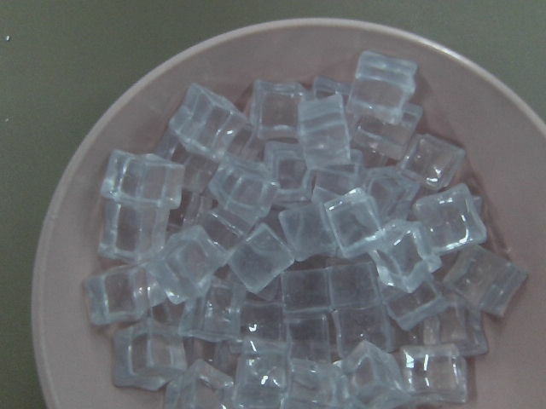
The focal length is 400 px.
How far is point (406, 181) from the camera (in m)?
0.18
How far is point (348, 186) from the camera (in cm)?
18.4
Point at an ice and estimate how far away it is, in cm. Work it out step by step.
Position in the image: (482, 277)
Edges: (469, 303), (498, 256)
Size in pixels = √((498 − 469)² + (303 − 256)²) = 55 px
True size ≈ 2.5 cm
Depth = focal length × true size ÷ size in pixels = 400 × 2.5 ÷ 55 = 18.2 cm
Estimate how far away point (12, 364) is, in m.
0.22
